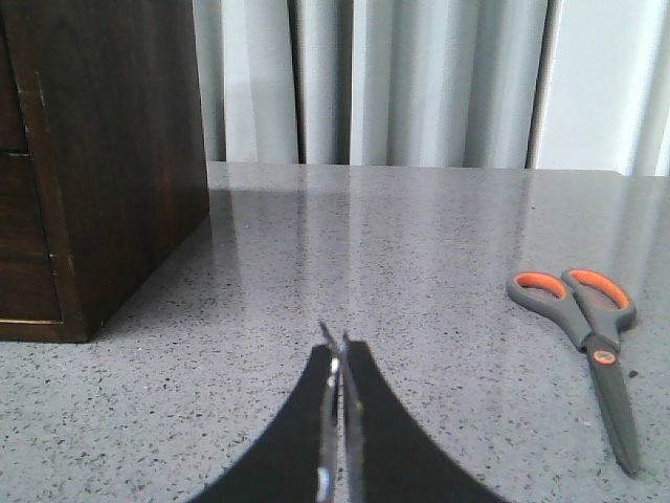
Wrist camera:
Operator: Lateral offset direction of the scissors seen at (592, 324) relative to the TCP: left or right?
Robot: Right.
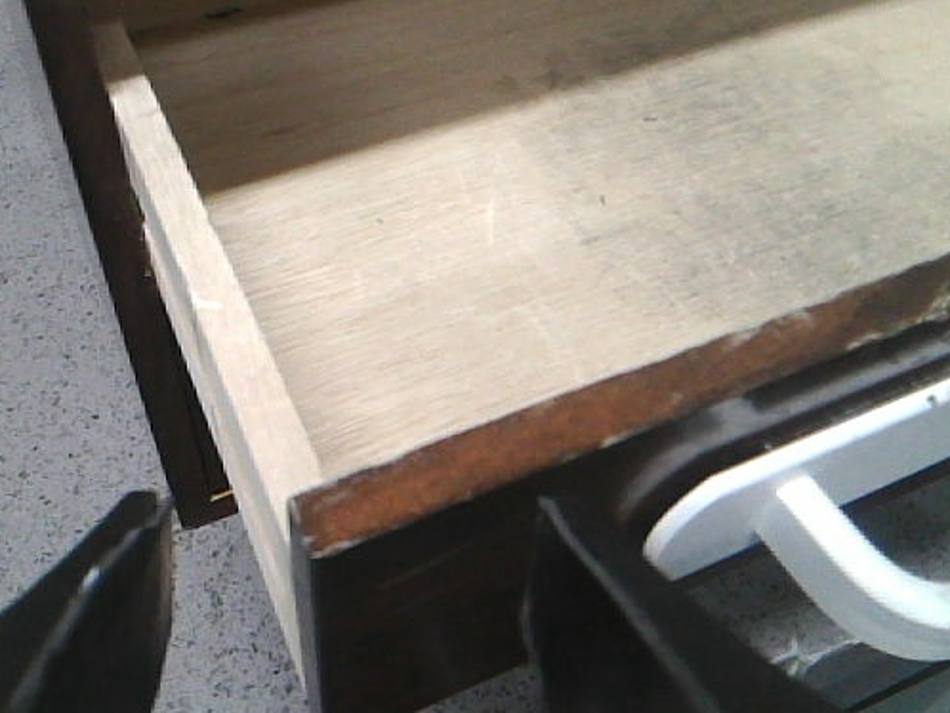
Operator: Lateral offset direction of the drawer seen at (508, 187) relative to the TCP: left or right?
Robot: Right.
